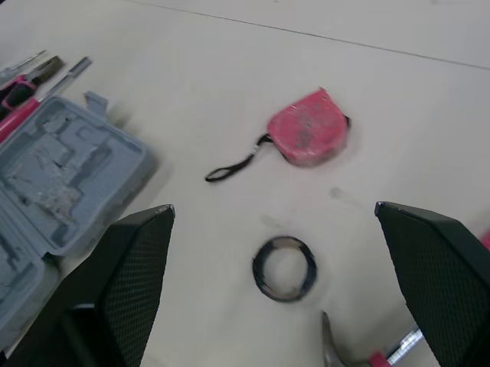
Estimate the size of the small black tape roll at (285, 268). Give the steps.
Physical size ≈ 4.3 cm
Edges: (262, 292), (307, 247)
Size in the image = √((307 − 262)² + (292 − 247)²) = 64 px
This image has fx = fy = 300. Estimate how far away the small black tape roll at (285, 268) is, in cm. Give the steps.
Depth = focal length × physical size / size in the image = 300 × 4.3 / 64 = 20.2 cm
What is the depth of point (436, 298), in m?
0.07
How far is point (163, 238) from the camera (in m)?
0.09
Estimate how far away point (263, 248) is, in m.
0.21
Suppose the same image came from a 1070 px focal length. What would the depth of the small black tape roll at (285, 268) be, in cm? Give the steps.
Depth = focal length × physical size / size in the image = 1070 × 4.3 / 64 = 71.9 cm
